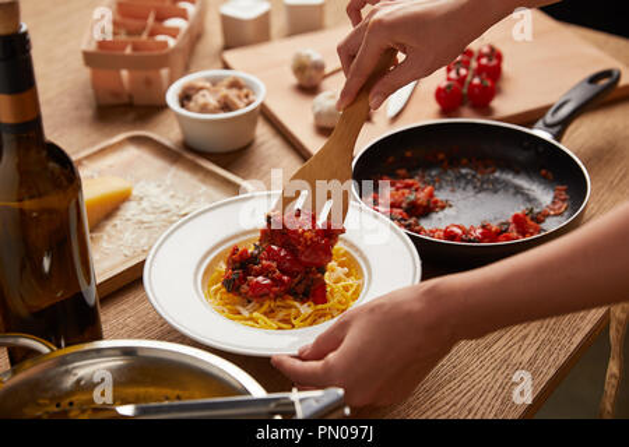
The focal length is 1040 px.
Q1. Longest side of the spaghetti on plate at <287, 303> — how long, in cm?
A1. Maybe 13.3 cm.

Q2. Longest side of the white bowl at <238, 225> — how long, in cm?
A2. Maybe 25.3 cm.

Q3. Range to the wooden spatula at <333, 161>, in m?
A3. Its depth is about 0.995 m.

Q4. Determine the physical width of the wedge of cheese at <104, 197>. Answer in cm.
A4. 5.2 cm, roughly.

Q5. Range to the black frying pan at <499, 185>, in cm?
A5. 114.8 cm from the camera.

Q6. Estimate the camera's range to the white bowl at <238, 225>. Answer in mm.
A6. Its depth is about 1020 mm.

